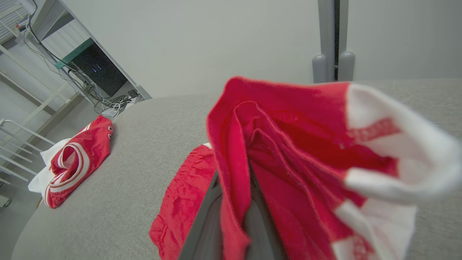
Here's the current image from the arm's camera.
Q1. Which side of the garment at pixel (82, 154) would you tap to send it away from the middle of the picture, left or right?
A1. right

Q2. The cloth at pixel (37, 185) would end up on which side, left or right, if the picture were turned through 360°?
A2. left

